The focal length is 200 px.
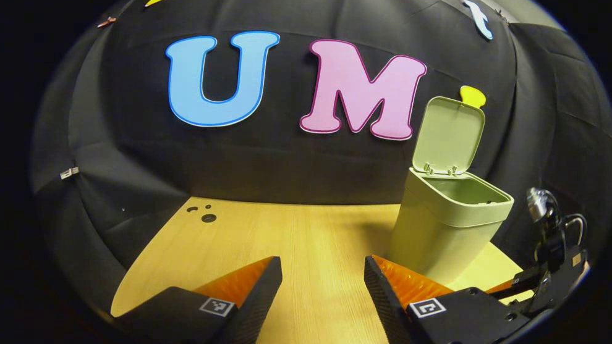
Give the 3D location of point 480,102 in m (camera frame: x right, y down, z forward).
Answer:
(0.667, -0.316, 0.498)

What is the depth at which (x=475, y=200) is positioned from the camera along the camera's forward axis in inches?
13.63

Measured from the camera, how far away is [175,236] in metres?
0.447

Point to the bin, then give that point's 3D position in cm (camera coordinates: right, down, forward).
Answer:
[447, 234], at (22.9, 11.7, 24.9)

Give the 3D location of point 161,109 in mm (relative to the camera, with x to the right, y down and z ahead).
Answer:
(-441, -213, 450)

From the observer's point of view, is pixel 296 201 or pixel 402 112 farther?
pixel 296 201

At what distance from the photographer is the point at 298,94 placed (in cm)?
49.0

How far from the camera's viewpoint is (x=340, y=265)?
0.422 meters

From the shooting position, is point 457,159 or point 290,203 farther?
point 290,203

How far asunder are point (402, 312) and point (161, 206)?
0.828 meters

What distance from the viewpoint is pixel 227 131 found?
0.520 m

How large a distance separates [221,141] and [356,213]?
1.683ft

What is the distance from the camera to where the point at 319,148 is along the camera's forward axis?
57.1 centimetres

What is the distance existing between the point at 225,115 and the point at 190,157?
0.201 metres

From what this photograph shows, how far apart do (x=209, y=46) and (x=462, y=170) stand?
0.773m

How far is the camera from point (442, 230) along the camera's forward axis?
0.833 feet

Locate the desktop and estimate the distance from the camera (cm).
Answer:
[308,239], 51.7 cm

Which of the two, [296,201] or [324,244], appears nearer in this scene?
[324,244]

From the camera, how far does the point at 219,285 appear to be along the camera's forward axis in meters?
0.094
